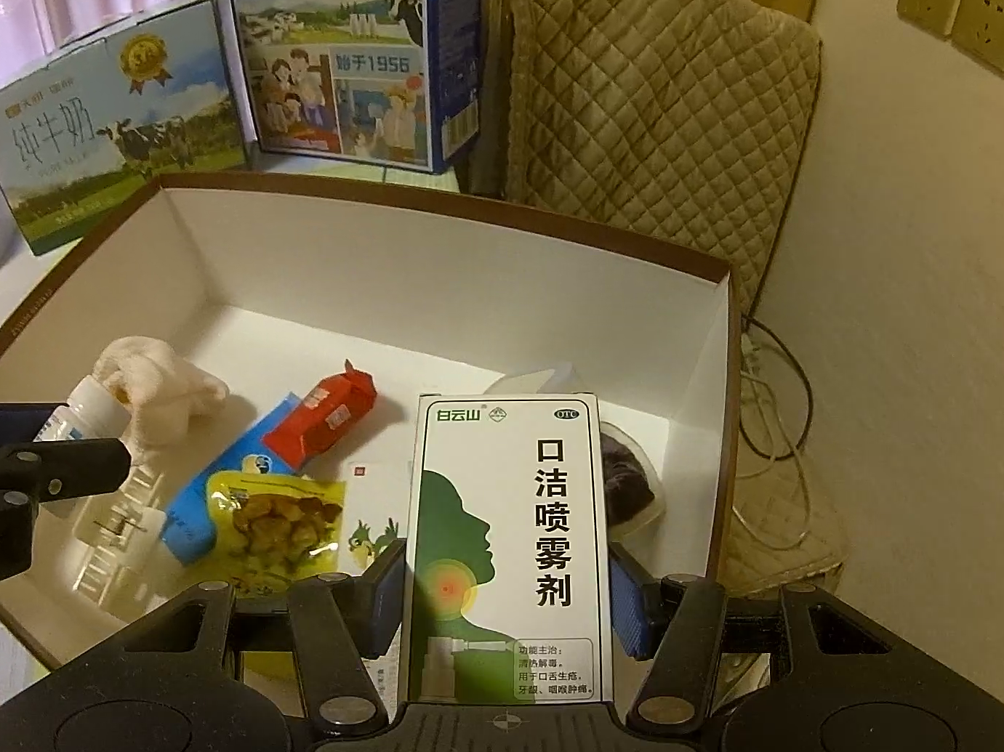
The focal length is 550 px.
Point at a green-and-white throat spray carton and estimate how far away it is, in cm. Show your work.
Position in the image: (507, 545)
Endpoints: (408, 548), (608, 548)
Apparent size = 608 - 408 = 200 px
Physical size ≈ 4.9 cm
Distance from the camera = focal length · physical size / apparent size = 550 · 4.9 / 200 = 13.5 cm
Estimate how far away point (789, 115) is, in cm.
54.0
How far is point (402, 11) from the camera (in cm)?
33.5
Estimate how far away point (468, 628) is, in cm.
12.1
